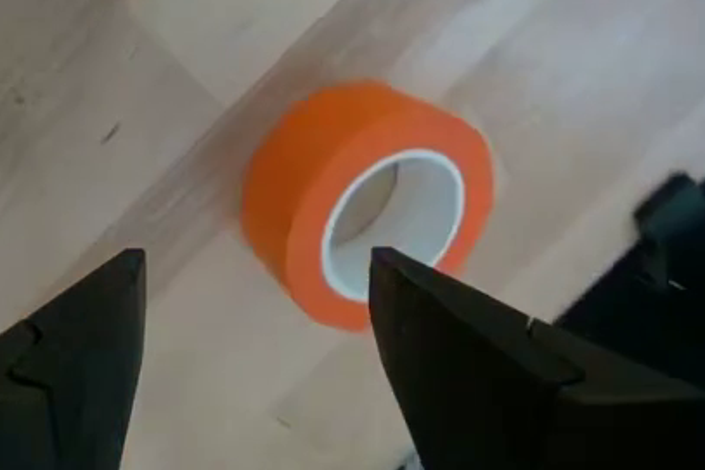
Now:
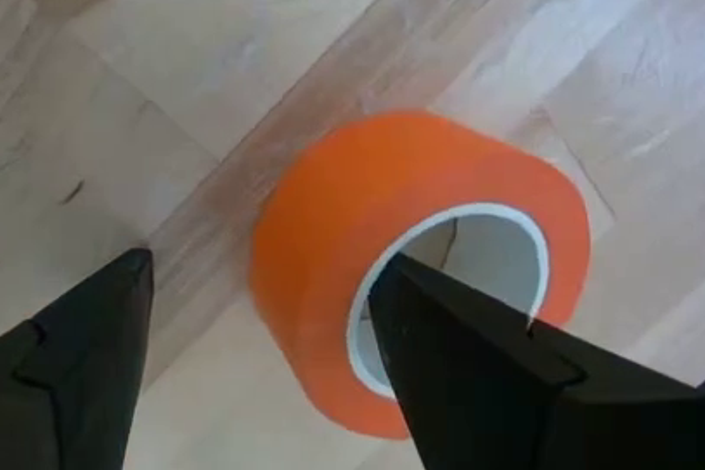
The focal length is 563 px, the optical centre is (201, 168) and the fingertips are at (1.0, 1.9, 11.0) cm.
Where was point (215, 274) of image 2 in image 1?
[216, 201]
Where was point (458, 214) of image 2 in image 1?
[400, 157]
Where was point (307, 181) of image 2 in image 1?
[291, 128]
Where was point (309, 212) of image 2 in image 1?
[295, 148]
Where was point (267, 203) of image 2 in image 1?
[260, 145]
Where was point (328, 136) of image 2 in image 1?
[307, 94]
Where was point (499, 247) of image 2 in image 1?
[430, 183]
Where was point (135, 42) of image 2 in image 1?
[169, 15]
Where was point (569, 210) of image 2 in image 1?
[479, 157]
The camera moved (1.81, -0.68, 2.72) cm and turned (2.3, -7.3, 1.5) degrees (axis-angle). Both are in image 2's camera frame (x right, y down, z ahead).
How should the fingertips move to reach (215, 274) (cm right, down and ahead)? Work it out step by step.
Same point in image 1: (216, 201)
Lens distortion: small
Corrected for the turn = (216, 201) rotated by (-2.3, 7.3, -1.5) degrees = (290, 223)
Parallax in x = 290 - 215 = 75 px
Pixels from centre = 290 - 201 = 89 px
Depth = (focal length * move right - pixels from centre * move ahead) / parallax = (563 * 1.81 - 89 * 2.72) / 75 = (1019.03 - 242.08) / 75 = 776.95 / 75 = 10.4 cm
Right of the camera = (x - centre x) * depth / focal length = (215 - 201) * 10.4 / 563 = 0.3 cm
Down from the camera = (y - centre y) * depth / focal length = (274 - 168) * 10.4 / 563 = 2.0 cm
From the fingertips = (right, down, depth) - fingertips = (0.3, 2.0, 10.4) - (1.0, 1.9, 11.0) = (-0.7, 0.1, -0.6) cm
Would closing now pinch that exact spot? yes
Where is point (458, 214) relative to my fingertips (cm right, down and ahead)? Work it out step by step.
Same point in image 1: (400, 157)
Lens distortion: small
Corrected for the turn = (400, 157) rotated by (-2.3, 7.3, -1.5) degrees = (485, 173)
Parallax in y = 173 - 214 = -41 px
Pixels from centre = 173 - 168 = 5 px
Depth = (focal length * move down - pixels from centre * move ahead) / parallax = (563 * (-0.68) - 5 * 2.72) / (-41) = (-382.84 - 13.6) / (-41) = -396.44 / (-41) = 9.7 cm
Right of the camera = (x - centre x) * depth / focal length = (458 - 201) * 9.7 / 563 = 4.4 cm
Down from the camera = (y - centre y) * depth / focal length = (214 - 168) * 9.7 / 563 = 0.8 cm
From the fingertips = (right, down, depth) - fingertips = (4.4, 0.8, 9.7) - (1.0, 1.9, 11.0) = (3.4, -1.1, -1.3) cm
Would closing now pinch that exact spot? maybe
